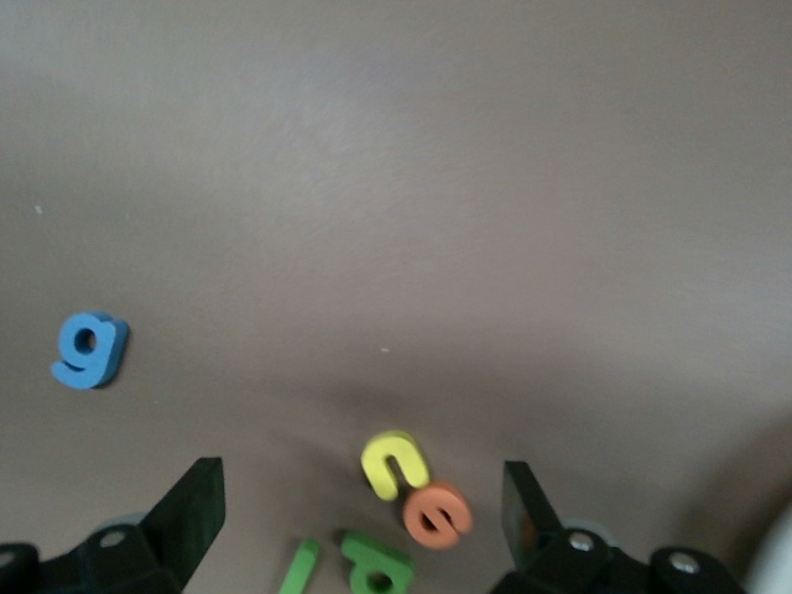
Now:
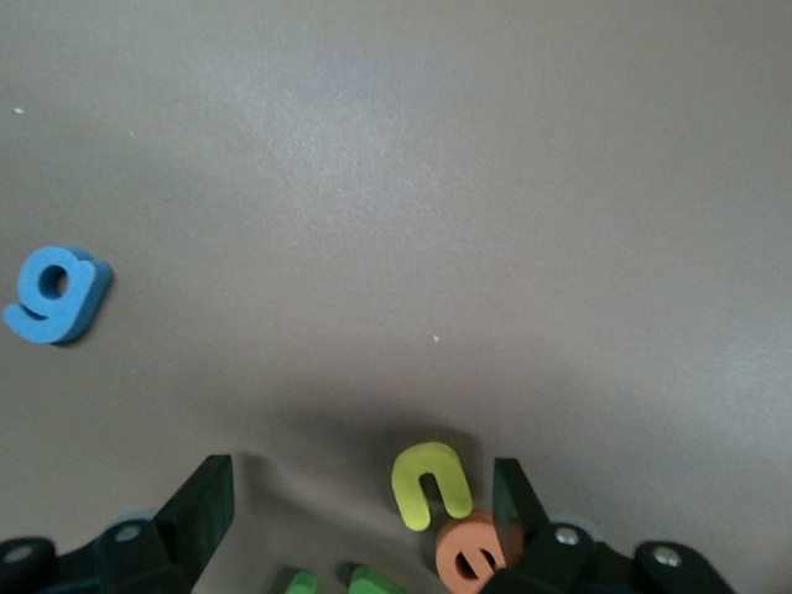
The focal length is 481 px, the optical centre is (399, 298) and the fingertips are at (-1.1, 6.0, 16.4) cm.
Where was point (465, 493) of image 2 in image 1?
[422, 467]
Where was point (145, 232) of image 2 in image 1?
[149, 292]
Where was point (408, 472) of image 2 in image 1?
[374, 455]
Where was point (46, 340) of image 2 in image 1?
[86, 386]
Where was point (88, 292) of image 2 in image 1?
[112, 345]
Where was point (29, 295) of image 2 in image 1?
[68, 352]
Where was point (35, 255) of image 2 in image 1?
[68, 322]
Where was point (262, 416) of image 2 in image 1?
[257, 425]
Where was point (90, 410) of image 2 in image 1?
[127, 434]
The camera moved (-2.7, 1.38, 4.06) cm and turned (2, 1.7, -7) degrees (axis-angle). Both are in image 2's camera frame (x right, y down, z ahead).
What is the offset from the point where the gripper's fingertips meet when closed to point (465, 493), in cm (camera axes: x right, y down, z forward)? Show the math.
Match in image 1: (422, 467)
Lens distortion: small
Corrected for the turn = (422, 467) rotated by (-2, -1.7, 7) degrees = (386, 487)
Disparity in x = 386 − 465 = -79 px
Pixels from centre = 386 − 399 = -13 px
Depth = (focal length × move right − pixels from centre × move ahead) / disparity = (481 × (-2.7) − (-13) × 4.06) / (-79) = (-1298.7 − (-52.78)) / (-79) = -1245.92 / (-79) = 15.8 cm
Right of the camera = (x − centre x) × depth / focal length = (465 − 399) × 15.8 / 481 = 2.2 cm
Down from the camera = (y − centre y) × depth / focal length = (493 − 298) × 15.8 / 481 = 6.4 cm
Offset = (right, down, depth) − fingertips = (2.2, 6.4, 15.8) − (-1.1, 6.0, 16.4) = (3.3, 0.4, -0.6) cm
Between the fingers? maybe
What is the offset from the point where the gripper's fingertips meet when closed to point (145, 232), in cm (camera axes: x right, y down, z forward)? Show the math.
Match in image 1: (149, 292)
Lens distortion: small
Corrected for the turn = (149, 292) rotated by (-2, -1.7, 7) degrees = (132, 277)
Disparity in y = 277 − 232 = 45 px
Pixels from centre = 277 − 298 = -21 px
Depth = (focal length × move down − pixels from centre × move ahead) / disparity = (481 × 1.38 − (-21) × 4.06) / 45 = (663.78 − (-85.26)) / 45 = 749.04 / 45 = 16.6 cm
Right of the camera = (x − centre x) × depth / focal length = (145 − 399) × 16.6 / 481 = -8.8 cm
Down from the camera = (y − centre y) × depth / focal length = (232 − 298) × 16.6 / 481 = -2.3 cm
Offset = (right, down, depth) − fingertips = (-8.8, -2.3, 16.6) − (-1.1, 6.0, 16.4) = (-7.7, -8.3, 0.2) cm
Between the fingers? no
